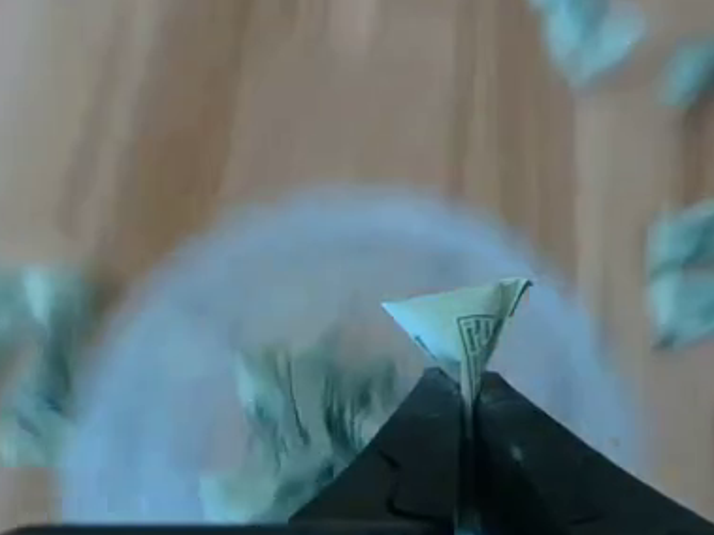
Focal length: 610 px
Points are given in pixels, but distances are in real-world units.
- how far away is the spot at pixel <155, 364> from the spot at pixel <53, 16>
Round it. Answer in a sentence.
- The spot at pixel <53, 16> and the spot at pixel <155, 364> sit about 14 cm from each other.
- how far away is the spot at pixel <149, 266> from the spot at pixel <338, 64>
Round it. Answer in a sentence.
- The spot at pixel <338, 64> and the spot at pixel <149, 266> sit about 10 cm from each other.
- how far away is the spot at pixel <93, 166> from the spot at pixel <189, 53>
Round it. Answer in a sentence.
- The spot at pixel <189, 53> and the spot at pixel <93, 166> sit about 6 cm from each other.
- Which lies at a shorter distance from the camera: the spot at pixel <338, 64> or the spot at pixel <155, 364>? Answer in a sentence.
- Comparing how far the spot at pixel <338, 64> and the spot at pixel <155, 364> are from the camera, the nearer is the spot at pixel <155, 364>.
